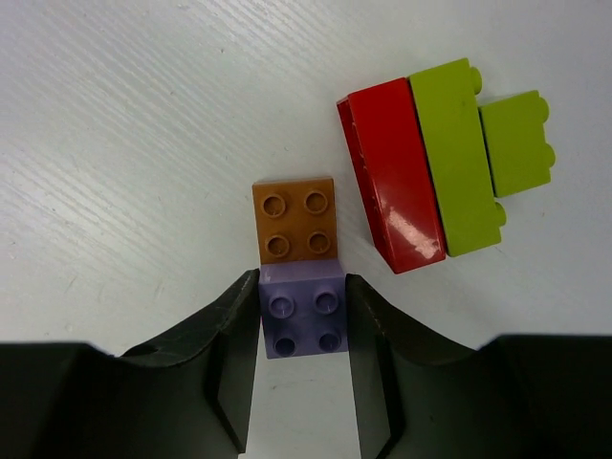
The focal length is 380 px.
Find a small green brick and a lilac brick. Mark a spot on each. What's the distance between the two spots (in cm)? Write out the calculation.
Small green brick: pixel (515, 141), depth ≈ 12.3 cm
Lilac brick: pixel (303, 321), depth ≈ 13.5 cm
Offset across the image ≈ 9.4 cm
Depth offset = 13.5 - 12.3 = 1.2 cm
Straight-line distance = √(offset across the image² + depth offset²) = √(9.4² + 1.2²) = 9.5 cm
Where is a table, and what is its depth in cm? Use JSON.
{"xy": [125, 133], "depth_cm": 14.5}
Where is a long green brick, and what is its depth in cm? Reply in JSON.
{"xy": [456, 157], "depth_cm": 12.3}
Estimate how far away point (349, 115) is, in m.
0.139
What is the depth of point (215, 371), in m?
0.077
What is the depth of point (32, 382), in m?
0.032
